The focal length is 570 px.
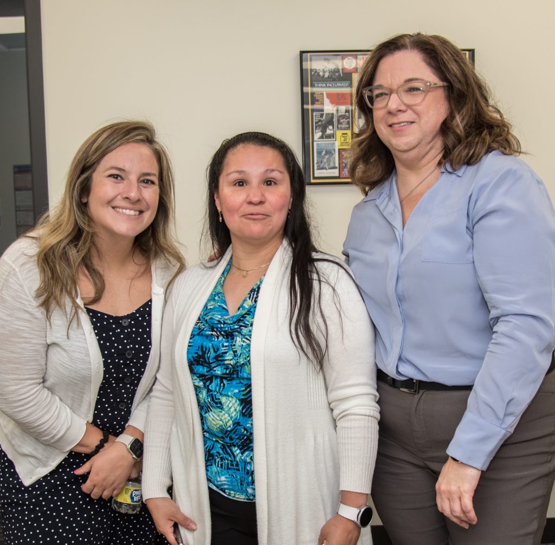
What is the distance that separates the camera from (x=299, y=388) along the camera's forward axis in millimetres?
1486

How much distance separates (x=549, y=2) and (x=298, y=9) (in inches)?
46.7

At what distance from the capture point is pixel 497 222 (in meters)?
1.31

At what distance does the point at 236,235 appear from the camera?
1.68 m

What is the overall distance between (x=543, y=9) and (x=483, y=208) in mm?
1906

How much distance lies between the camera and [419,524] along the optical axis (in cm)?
152

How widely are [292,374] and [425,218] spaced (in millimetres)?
525

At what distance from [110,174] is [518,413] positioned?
1.27m

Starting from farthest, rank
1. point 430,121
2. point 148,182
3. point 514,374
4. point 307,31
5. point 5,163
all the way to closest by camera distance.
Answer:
point 5,163 → point 307,31 → point 148,182 → point 430,121 → point 514,374

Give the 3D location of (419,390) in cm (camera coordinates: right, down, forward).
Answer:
(36, 30, 145)

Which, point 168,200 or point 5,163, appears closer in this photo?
point 168,200

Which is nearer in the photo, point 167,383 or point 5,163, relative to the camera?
point 167,383

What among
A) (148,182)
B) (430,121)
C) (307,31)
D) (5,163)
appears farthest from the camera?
(5,163)

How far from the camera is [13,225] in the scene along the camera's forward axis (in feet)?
11.5

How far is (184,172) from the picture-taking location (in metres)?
2.76

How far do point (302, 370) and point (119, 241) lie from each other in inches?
28.3

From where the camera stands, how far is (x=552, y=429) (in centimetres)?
141

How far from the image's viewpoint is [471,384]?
1403 millimetres

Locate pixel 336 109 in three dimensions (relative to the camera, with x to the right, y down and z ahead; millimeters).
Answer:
(277, -768, 2691)

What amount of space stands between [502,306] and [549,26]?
80.4 inches

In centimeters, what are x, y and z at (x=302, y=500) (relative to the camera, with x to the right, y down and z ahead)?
(7, 60, 149)

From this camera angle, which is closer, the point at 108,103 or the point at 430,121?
the point at 430,121

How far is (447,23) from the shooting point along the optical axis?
2695 millimetres
